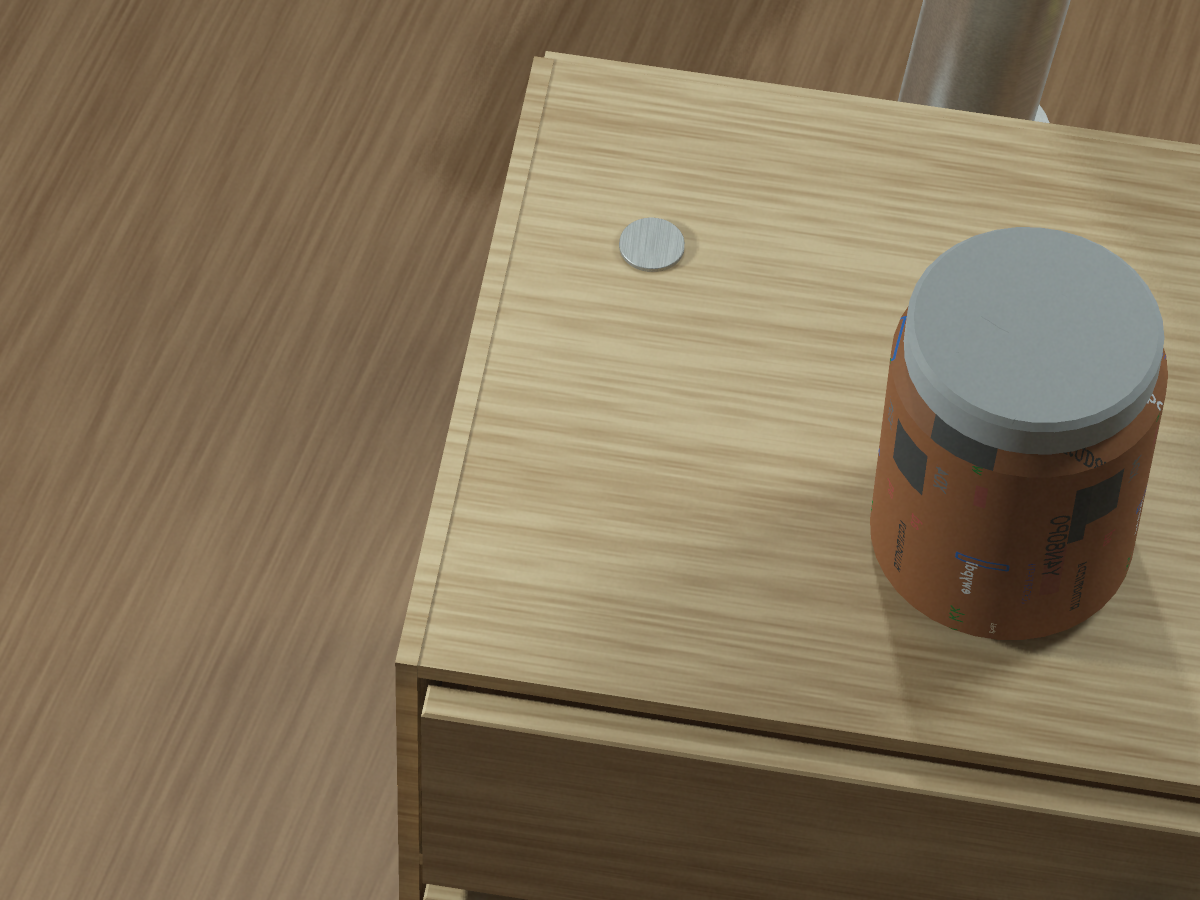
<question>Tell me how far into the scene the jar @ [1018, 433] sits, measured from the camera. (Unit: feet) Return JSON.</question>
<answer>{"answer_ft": 4.5}</answer>
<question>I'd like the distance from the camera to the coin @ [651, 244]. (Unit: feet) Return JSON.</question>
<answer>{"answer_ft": 5.1}</answer>
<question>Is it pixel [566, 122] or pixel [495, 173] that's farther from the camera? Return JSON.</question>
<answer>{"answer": "pixel [495, 173]"}</answer>
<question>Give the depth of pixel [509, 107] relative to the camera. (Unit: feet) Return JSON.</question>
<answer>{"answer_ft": 6.7}</answer>
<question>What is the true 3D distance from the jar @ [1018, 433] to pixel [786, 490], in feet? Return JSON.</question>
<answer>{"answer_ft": 0.4}</answer>
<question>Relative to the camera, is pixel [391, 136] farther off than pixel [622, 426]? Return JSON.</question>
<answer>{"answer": true}</answer>
